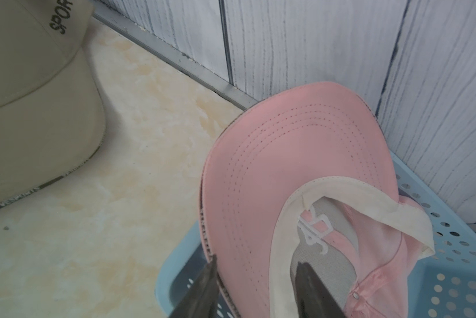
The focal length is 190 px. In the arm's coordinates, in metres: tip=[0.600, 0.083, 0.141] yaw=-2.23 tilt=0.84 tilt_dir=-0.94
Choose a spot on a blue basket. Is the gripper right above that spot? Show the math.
Blue basket: pixel (462, 282)
Where the gripper would land: (225, 246)
Offset right in the picture ≈ 0.272 m
Offset up in the picture ≈ -0.037 m
Picture right, in the arm's axes = (cos(yaw), sin(yaw)) = (cos(-2.23), sin(-2.23)) = (-0.612, -0.790)
Picture up, in the arm's axes = (-sin(yaw), cos(yaw)) = (0.790, -0.612)
Move = offset right * picture right + offset up * picture up = 0.272 * (-0.612, -0.790) + (-0.037) * (0.790, -0.612) = (-0.196, -0.192) m
Target = tip + move = (0.600, 0.083) + (-0.196, -0.192) = (0.404, -0.109) m
Distance to move = sqrt((-0.196)^2 + (-0.192)^2) = 0.274 m
Lined up (within 0.02 m)? 0.274 >= 0.02, so no
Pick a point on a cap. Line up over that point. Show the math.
Cap: pixel (45, 110)
Where the gripper would land: (225, 246)
Offset right in the picture ≈ -0.170 m
Offset up in the picture ≈ 0.109 m
Picture right, in the arm's axes = (cos(yaw), sin(yaw)) = (cos(-2.23), sin(-2.23)) = (-0.612, -0.790)
Picture up, in the arm's axes = (-sin(yaw), cos(yaw)) = (0.790, -0.612)
Move = offset right * picture right + offset up * picture up = -0.170 * (-0.612, -0.790) + 0.109 * (0.790, -0.612) = (0.190, 0.068) m
Target = tip + move = (0.600, 0.083) + (0.190, 0.068) = (0.790, 0.151) m
Distance to move = sqrt(0.190^2 + 0.068^2) = 0.202 m
Lined up already (within 0.02 m)? 0.202 >= 0.02, so no
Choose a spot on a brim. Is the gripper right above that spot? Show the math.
Brim: pixel (309, 135)
Where the gripper would land: (225, 246)
Offset right in the picture ≈ 0.045 m
Offset up in the picture ≈ 0.081 m
Picture right, in the arm's axes = (cos(yaw), sin(yaw)) = (cos(-2.23), sin(-2.23)) = (-0.612, -0.790)
Picture up, in the arm's axes = (-sin(yaw), cos(yaw)) = (0.790, -0.612)
Move = offset right * picture right + offset up * picture up = 0.045 * (-0.612, -0.790) + 0.081 * (0.790, -0.612) = (0.036, -0.085) m
Target = tip + move = (0.600, 0.083) + (0.036, -0.085) = (0.636, -0.002) m
Distance to move = sqrt(0.036^2 + (-0.085)^2) = 0.092 m
Lined up (within 0.02 m)? 0.092 >= 0.02, so no
